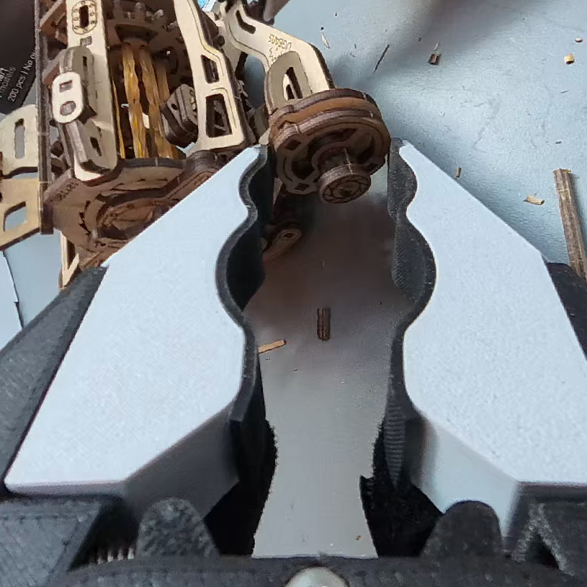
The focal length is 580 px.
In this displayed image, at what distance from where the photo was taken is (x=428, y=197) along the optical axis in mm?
107

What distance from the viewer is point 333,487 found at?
0.555ft

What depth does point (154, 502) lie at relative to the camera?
71mm

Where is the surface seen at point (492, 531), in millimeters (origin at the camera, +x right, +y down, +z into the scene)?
(21, 23, 62)

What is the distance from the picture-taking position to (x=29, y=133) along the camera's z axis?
15.2cm

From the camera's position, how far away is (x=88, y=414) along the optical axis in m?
0.076

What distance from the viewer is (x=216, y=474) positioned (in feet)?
0.254

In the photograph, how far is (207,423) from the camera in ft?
0.243

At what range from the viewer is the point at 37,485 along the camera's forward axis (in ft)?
0.230

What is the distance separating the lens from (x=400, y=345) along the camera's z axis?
0.081m
